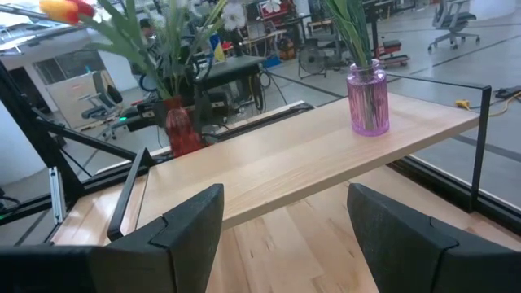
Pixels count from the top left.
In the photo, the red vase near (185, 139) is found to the left of the gripper.
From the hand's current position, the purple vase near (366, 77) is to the right.
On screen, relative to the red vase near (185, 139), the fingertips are lower.
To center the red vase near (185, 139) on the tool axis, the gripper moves 6.1 inches left and 4.2 inches down.
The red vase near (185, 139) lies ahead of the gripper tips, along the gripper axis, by 14.9 inches.
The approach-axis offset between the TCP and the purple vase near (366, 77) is 8.5 inches.
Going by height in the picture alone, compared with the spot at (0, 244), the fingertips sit higher.
